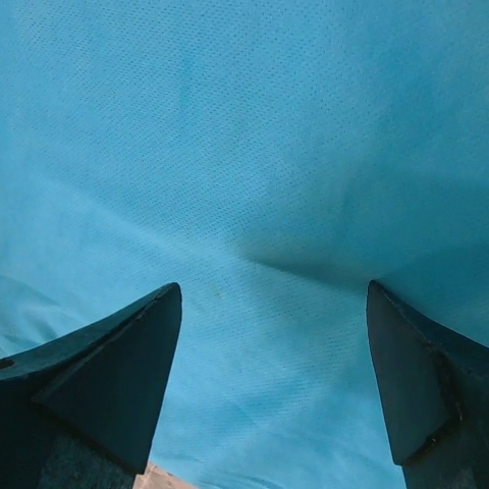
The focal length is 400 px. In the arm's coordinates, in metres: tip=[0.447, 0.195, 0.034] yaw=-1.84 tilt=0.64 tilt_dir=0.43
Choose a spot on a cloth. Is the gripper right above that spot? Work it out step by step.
Cloth: pixel (274, 155)
Going straight down, the gripper lands at: (291, 273)
Error right in the image ≈ -0.006 m
Error up in the image ≈ 0.047 m
Image right, in the arm's axes = (cos(yaw), sin(yaw)) = (cos(-1.84), sin(-1.84)) = (-0.266, -0.964)
Image up, in the arm's axes = (-sin(yaw), cos(yaw)) = (0.964, -0.266)
Move = error right × image right + error up × image up = -0.006 × (-0.266, -0.964) + 0.047 × (0.964, -0.266) = (0.047, -0.007) m
New position = tip + move = (0.447, 0.195) + (0.047, -0.007) = (0.494, 0.188) m
Length of the move = √(0.047² + (-0.007)²) = 0.048 m
Lined up (within 0.02 m)? 0.048 ≥ 0.02, so no
